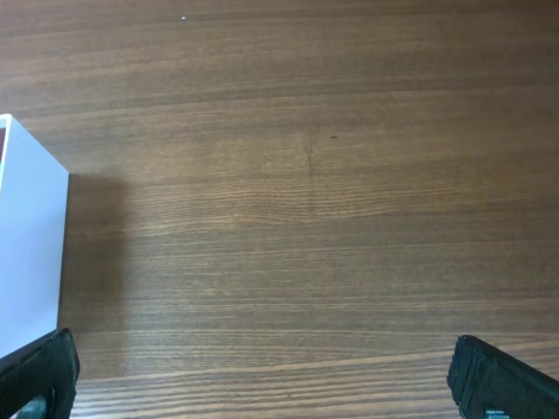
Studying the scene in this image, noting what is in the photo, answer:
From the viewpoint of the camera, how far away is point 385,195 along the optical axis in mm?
361

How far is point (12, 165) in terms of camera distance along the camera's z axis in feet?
0.940

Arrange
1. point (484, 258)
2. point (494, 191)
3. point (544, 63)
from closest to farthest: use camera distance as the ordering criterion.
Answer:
point (484, 258) < point (494, 191) < point (544, 63)

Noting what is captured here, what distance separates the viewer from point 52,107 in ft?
1.366

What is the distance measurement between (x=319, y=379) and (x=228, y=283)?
105 millimetres

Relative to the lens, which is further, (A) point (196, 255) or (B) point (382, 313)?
(A) point (196, 255)

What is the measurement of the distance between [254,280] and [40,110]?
1.007 feet

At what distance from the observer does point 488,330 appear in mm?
307

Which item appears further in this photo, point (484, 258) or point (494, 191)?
point (494, 191)

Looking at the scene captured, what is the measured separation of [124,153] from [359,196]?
0.238 metres

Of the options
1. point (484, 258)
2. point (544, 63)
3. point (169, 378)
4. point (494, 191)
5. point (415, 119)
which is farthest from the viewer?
point (544, 63)

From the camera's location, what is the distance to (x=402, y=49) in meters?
0.441

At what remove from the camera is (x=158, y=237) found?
13.62 inches

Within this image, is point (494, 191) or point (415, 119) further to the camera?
point (415, 119)

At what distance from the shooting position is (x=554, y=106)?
40.2 centimetres

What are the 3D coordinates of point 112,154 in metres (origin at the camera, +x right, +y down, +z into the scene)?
(-0.171, -0.056, 0.387)

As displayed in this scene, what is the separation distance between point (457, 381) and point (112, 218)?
1.085ft

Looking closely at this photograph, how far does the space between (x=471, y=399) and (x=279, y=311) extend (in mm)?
236

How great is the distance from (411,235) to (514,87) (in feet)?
0.713

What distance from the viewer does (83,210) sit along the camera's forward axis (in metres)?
0.360

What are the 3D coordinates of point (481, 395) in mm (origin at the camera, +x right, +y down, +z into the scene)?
(44, 40, 84)

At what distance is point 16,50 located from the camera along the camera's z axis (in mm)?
456

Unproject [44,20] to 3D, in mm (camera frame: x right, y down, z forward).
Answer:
(-300, -241, 478)
